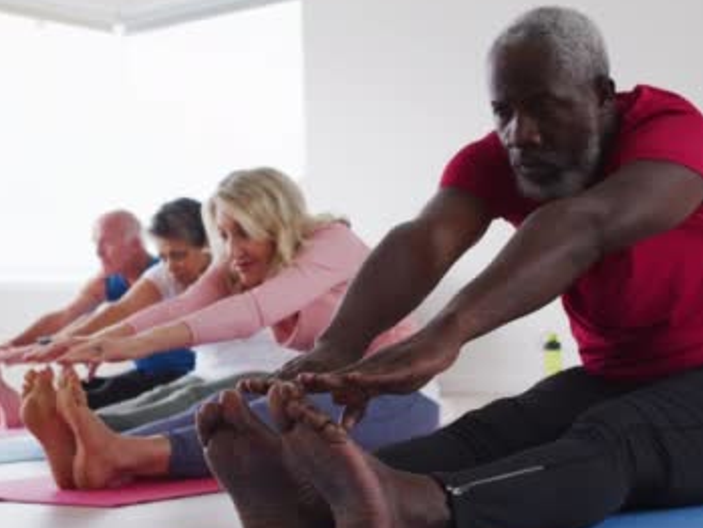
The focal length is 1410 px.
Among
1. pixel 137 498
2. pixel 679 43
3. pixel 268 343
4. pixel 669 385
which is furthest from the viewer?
pixel 679 43

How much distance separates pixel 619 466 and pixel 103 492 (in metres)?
1.31

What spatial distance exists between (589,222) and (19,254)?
6.33m

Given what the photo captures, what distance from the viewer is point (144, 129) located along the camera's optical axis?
327 inches

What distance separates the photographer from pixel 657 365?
217cm

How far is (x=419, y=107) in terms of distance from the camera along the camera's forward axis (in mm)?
7029

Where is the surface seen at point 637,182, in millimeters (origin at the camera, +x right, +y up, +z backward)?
(367, 105, -1799)

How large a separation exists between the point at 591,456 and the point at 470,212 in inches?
18.0

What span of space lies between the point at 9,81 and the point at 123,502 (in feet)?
17.8

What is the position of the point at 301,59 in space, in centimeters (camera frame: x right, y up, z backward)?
(-27, 111, -767)

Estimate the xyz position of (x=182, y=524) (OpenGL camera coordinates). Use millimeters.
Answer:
(-285, -439, -2380)

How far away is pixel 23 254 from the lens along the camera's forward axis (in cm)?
770

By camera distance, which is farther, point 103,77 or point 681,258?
point 103,77

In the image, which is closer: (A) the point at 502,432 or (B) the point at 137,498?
(A) the point at 502,432

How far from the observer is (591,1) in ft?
20.9

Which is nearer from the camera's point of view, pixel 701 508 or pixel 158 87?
pixel 701 508

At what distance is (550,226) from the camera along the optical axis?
1.69 metres

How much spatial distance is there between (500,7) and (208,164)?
2.11 metres

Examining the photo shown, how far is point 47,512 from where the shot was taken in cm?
262

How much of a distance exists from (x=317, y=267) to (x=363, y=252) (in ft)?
0.53

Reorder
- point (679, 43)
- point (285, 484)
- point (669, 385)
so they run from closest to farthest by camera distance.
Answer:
point (285, 484) < point (669, 385) < point (679, 43)

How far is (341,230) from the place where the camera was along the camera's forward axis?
3.39 metres

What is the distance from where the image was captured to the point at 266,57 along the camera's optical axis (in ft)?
25.8
